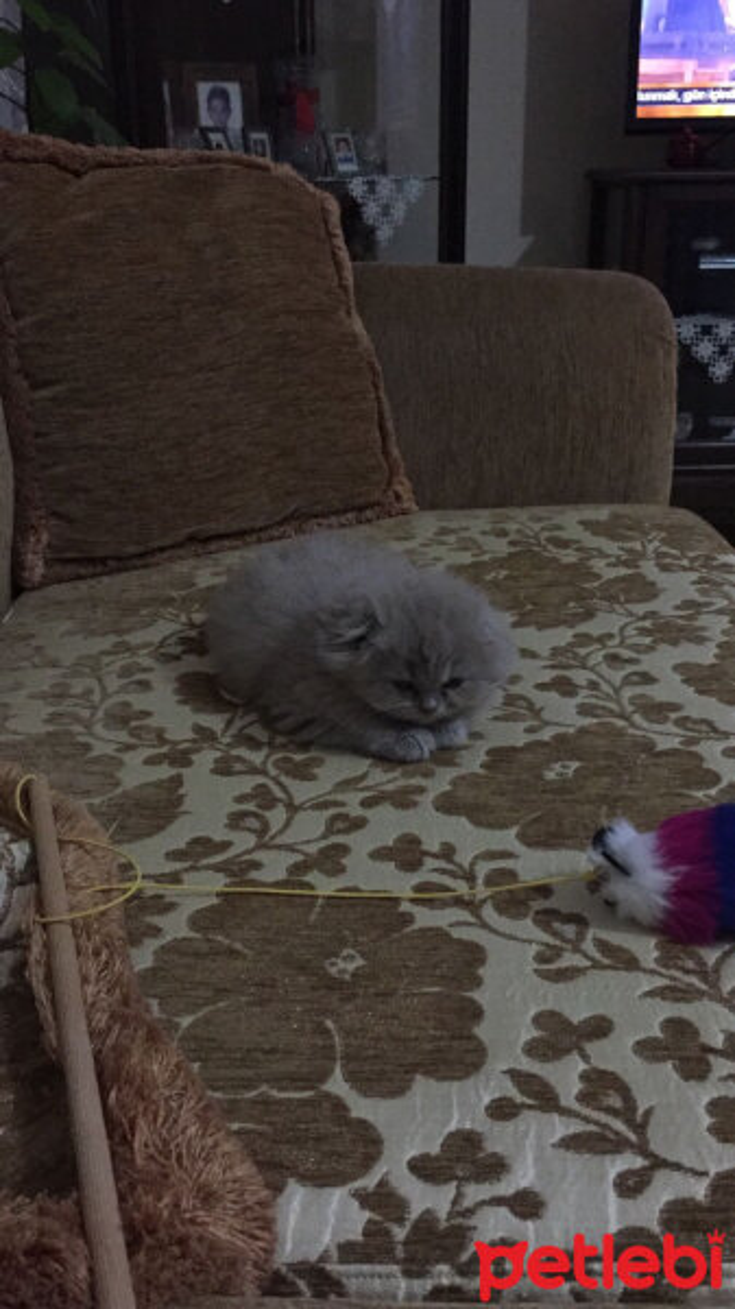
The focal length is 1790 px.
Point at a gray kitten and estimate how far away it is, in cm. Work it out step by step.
Position in the image: (356, 646)
Edge pixels: (210, 611), (504, 679)
Apparent size = sqrt((504 - 210)^2 + (679 - 611)^2) = 302 px
Actual size: about 22.9 cm
Depth = focal length * actual size / apparent size = 1790 * 22.9 / 302 = 135.7 cm
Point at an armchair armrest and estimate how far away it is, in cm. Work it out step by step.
Position in the image: (524, 382)
Edge pixels: (367, 330), (672, 428)
Apparent size = sqrt((672 - 367)^2 + (428 - 330)^2) = 320 px
Actual size: about 33.7 cm
Depth = focal length * actual size / apparent size = 1790 * 33.7 / 320 = 188.5 cm
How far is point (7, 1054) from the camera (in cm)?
102.8
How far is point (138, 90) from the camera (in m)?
2.736
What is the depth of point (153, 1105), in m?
0.977
